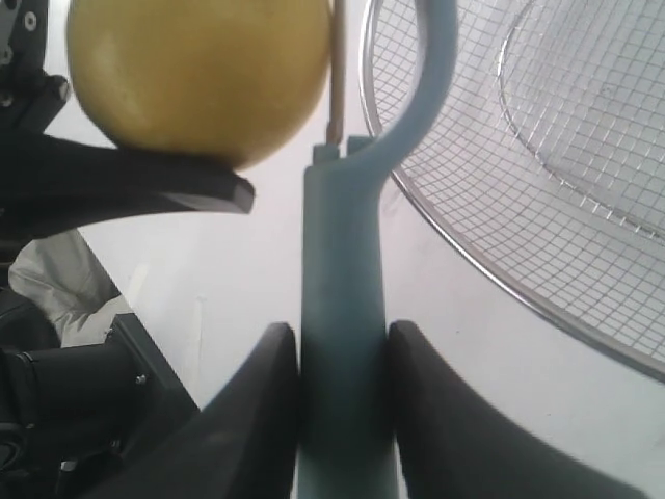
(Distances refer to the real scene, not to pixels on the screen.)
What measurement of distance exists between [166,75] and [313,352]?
0.066 meters

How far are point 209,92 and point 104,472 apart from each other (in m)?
0.465

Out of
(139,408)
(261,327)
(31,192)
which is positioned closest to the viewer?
(31,192)

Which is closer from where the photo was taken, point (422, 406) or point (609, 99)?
point (422, 406)

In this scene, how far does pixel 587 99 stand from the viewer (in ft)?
0.827

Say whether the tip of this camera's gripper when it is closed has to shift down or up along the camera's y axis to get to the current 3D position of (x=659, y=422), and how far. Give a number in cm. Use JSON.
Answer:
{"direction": "down", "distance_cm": 5.2}

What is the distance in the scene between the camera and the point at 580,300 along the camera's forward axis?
0.244m

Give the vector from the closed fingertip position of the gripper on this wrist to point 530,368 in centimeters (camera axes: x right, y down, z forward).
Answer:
(9.8, 3.8, 13.5)

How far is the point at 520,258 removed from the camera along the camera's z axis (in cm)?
26.4

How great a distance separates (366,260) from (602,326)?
181 millimetres

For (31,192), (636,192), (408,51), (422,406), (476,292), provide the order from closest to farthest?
(422,406)
(31,192)
(636,192)
(476,292)
(408,51)

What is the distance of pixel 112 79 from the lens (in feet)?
0.360

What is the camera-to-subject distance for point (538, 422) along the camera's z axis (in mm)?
250

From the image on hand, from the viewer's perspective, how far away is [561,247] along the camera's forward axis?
0.252m

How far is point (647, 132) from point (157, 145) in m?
0.217

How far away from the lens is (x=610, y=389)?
9.15 inches

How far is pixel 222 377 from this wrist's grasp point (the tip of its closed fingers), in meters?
0.304

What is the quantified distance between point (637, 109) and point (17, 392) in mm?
432

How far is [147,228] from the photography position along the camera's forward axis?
1.621 feet

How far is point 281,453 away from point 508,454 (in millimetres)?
29

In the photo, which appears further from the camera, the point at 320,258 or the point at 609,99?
the point at 609,99

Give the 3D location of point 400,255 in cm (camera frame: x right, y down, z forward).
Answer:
(4.2, 1.7, 31.0)

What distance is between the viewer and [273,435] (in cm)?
7.7

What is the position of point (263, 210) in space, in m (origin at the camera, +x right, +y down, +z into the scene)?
(-0.053, -0.012, 0.393)

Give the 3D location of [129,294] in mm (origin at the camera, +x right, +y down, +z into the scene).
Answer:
(-195, 66, 497)

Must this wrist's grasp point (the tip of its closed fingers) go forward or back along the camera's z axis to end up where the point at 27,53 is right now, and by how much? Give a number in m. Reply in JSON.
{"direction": "forward", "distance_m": 0.026}
